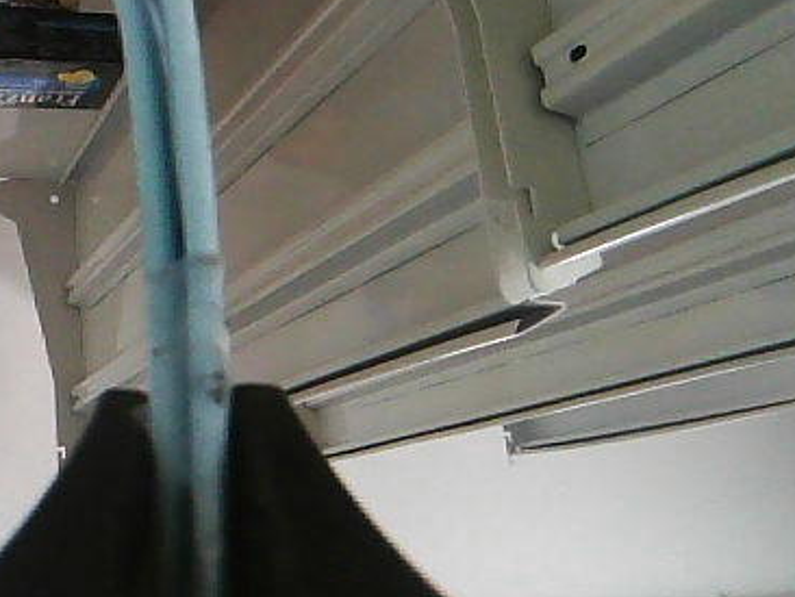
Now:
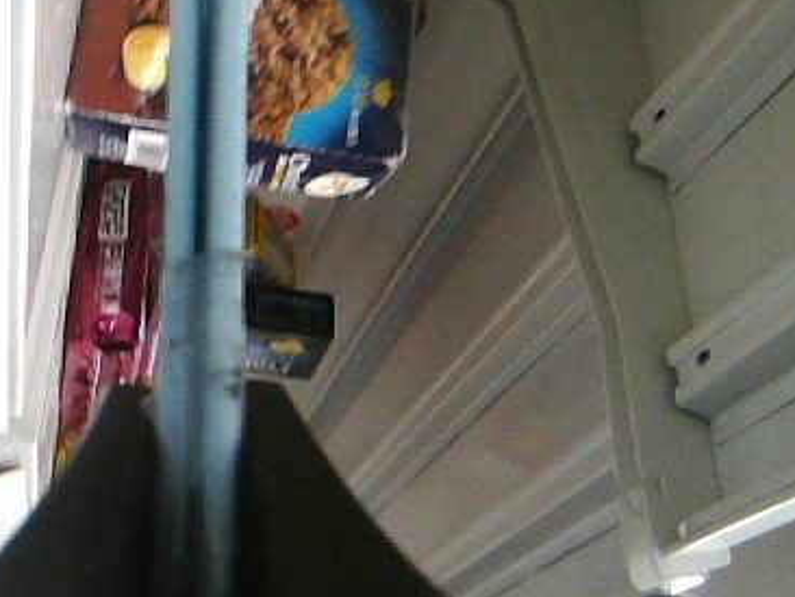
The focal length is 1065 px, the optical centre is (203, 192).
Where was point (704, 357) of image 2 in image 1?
[579, 53]
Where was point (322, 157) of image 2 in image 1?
out of view
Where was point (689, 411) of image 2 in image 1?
[557, 112]
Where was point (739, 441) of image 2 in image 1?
[610, 140]
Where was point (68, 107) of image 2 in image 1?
out of view
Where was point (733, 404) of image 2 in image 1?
[605, 103]
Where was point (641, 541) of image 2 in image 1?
[514, 256]
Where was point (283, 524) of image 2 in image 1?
on the gripper
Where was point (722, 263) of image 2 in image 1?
out of view
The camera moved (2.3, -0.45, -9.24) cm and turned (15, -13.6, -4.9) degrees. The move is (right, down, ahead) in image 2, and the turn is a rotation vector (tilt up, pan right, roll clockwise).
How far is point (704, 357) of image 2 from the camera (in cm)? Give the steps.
In image 1: (579, 53)
Lens distortion: small
Corrected for the turn = (579, 53) rotated by (-15, 13.6, 4.9) degrees = (899, 384)
Shift in x = 899 - 704 = 195 px
Pixels from centre = 899 - 203 = 696 px
Depth = (focal length · move right - pixels from centre · move ahead) / shift = (1065 · 2.3 - 696 · (-9.24)) / 195 = (2449.5 - (-6431.04)) / 195 = 8880.54 / 195 = 45.5 cm
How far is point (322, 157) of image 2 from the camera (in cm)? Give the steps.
In image 1: out of view, so can't triangulate
Depth by eye ≈ 36.3 cm
